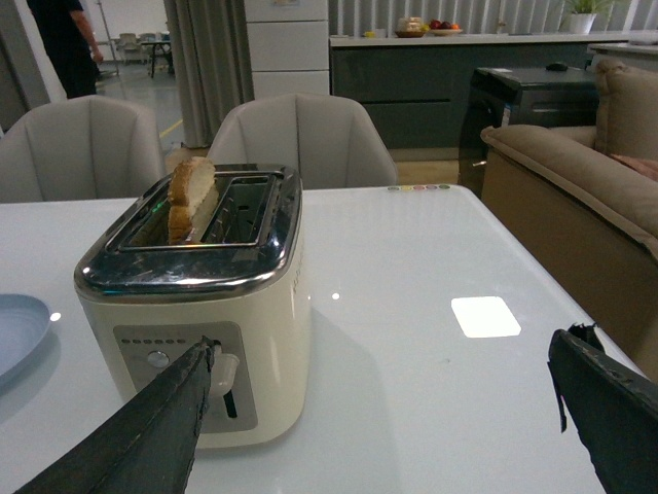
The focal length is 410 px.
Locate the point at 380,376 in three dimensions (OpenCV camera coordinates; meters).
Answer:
(0.054, 0.133, 0.438)

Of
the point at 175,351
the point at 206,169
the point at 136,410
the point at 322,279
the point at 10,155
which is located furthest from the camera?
the point at 10,155

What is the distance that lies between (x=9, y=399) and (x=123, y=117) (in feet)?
2.657

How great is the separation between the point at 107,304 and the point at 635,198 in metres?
1.197

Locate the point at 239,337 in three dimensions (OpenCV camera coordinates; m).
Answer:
(-0.061, 0.057, 0.274)

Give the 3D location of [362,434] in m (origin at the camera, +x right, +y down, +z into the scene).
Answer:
(0.030, 0.169, 0.377)

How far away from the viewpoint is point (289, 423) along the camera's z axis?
1.154 feet

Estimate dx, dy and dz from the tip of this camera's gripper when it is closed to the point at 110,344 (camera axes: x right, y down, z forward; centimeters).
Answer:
(-15.6, 4.0, 17.4)

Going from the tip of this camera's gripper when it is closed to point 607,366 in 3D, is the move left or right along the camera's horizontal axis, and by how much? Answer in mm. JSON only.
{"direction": "right", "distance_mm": 48}

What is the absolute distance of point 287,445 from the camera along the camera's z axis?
368 mm

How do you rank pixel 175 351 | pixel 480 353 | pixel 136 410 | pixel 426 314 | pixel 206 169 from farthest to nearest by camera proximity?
pixel 426 314, pixel 480 353, pixel 206 169, pixel 175 351, pixel 136 410

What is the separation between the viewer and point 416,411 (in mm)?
399

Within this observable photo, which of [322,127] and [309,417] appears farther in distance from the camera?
[322,127]

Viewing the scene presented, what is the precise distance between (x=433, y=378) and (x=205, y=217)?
11.20 inches

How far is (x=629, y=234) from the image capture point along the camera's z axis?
3.252ft

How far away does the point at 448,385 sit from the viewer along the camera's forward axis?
42.6cm

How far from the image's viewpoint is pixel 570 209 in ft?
4.006

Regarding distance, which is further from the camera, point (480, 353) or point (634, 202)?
point (634, 202)

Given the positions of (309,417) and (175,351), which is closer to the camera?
(175,351)

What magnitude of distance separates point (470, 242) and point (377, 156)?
0.394m

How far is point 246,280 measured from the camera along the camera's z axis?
26.2 cm

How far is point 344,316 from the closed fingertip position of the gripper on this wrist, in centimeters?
42.7

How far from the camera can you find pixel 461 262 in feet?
2.064

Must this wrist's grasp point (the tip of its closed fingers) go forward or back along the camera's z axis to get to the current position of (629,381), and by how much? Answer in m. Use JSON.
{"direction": "back", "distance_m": 0.023}

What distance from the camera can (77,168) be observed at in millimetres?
1050

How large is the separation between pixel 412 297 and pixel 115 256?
384 mm

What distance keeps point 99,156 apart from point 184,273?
3.152 feet
